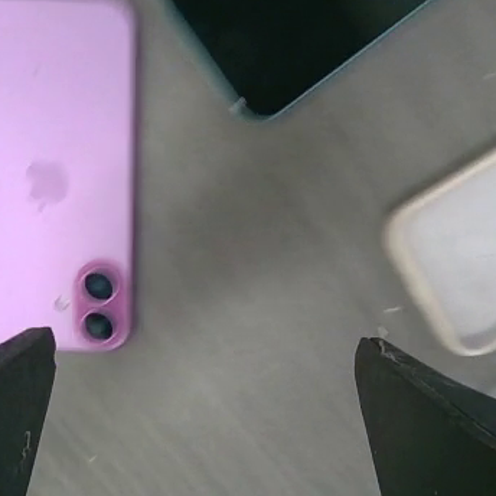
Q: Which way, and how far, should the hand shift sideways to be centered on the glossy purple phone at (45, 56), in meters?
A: Roughly 0.065 meters to the left.
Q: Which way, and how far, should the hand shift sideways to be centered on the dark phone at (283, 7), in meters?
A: Roughly 0.030 meters to the right.
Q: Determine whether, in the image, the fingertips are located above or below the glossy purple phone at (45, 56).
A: In the image, the fingertips are below the glossy purple phone at (45, 56).
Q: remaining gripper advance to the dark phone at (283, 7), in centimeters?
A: 14.2 centimeters forward.
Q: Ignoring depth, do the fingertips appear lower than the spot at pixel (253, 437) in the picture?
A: No.
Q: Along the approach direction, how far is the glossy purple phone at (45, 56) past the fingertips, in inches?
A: 5.2 inches more.
